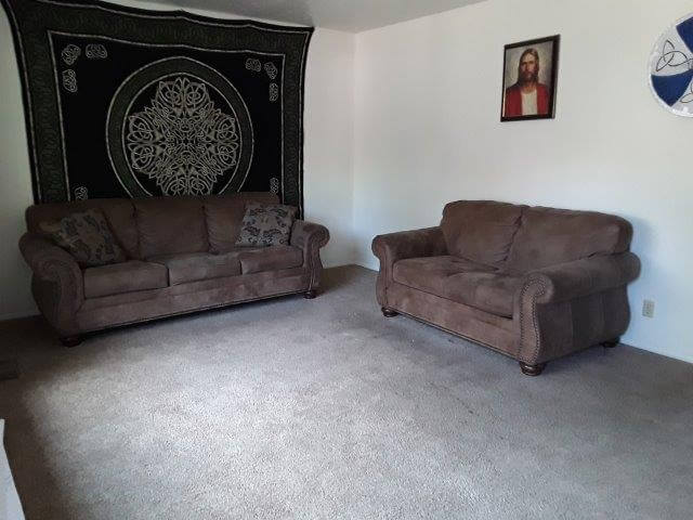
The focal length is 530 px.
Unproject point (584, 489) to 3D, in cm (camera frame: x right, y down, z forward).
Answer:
(91, 88, 205)

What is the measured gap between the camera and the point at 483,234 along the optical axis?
156 inches

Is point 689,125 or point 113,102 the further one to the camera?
point 113,102

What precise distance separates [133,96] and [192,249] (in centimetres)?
131

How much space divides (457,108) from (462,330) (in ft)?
6.70

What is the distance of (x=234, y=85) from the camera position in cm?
474

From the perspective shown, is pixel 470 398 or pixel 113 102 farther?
pixel 113 102

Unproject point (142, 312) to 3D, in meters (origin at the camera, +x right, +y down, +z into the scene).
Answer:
(-1.42, 0.37, 3.71)

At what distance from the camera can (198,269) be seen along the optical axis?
3895 mm

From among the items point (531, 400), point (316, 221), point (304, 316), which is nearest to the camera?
point (531, 400)

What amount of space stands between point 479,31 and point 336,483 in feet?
11.7

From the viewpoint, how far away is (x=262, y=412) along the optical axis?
2613 millimetres

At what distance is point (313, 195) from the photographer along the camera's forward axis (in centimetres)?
545

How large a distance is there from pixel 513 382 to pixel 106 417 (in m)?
2.12

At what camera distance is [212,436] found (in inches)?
94.4

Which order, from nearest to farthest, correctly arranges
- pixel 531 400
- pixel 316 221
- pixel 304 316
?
1. pixel 531 400
2. pixel 304 316
3. pixel 316 221

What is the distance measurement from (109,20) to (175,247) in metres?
1.80

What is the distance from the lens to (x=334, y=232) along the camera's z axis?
5680 mm

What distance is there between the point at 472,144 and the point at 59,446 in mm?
3570

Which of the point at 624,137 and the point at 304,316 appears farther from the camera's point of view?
the point at 304,316

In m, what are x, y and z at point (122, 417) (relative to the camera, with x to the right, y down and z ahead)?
(-1.07, 0.75, 2.54)

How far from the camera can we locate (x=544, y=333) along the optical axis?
294 cm

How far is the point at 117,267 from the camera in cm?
364
